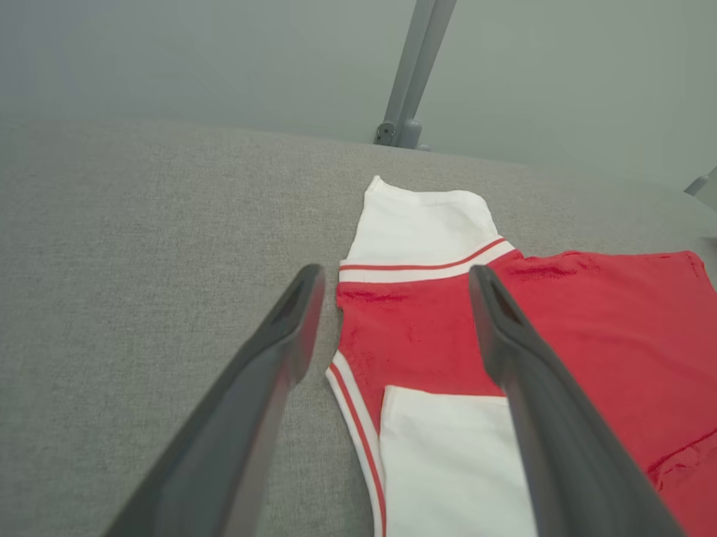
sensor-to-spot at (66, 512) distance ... 172 mm
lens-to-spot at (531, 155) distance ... 842 mm
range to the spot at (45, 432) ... 188 mm
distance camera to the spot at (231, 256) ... 271 mm
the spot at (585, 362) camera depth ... 275 mm
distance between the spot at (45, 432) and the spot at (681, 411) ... 429 mm
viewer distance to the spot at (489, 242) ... 313 mm
